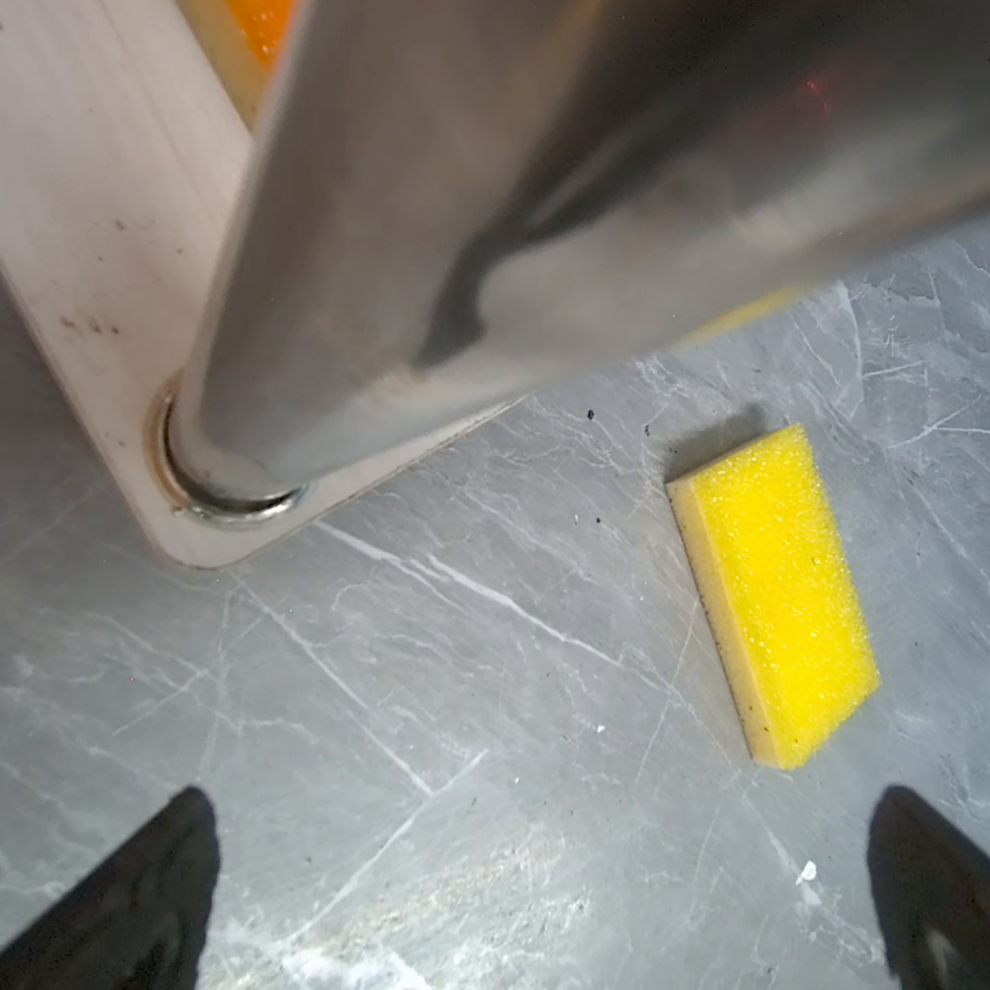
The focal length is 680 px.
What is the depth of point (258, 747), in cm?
18.4
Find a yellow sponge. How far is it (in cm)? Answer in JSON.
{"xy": [755, 516], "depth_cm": 28.2}
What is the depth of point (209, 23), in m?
0.13
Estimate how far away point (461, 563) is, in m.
0.22
